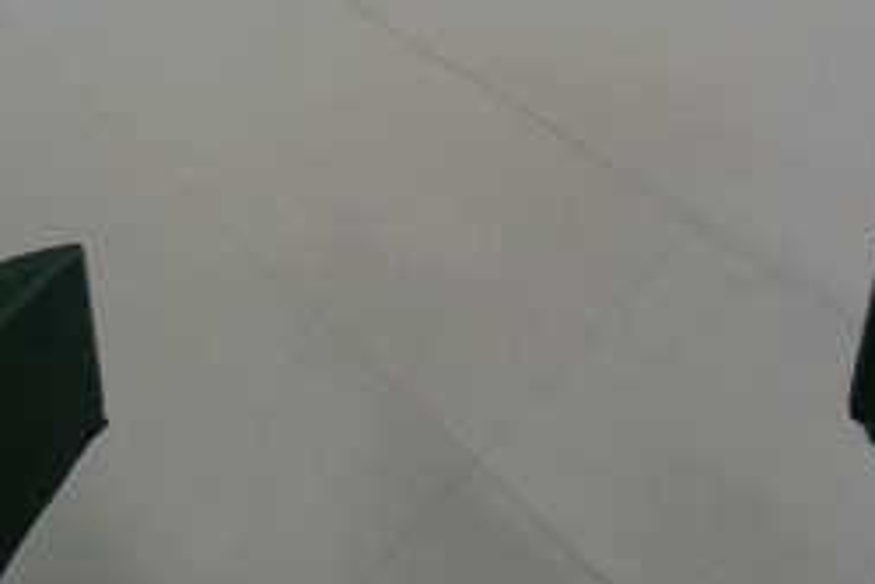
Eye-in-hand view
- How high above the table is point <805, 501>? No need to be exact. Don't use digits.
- zero centimetres
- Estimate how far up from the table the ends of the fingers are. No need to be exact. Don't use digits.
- nine centimetres
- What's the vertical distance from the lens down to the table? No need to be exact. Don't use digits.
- nineteen centimetres
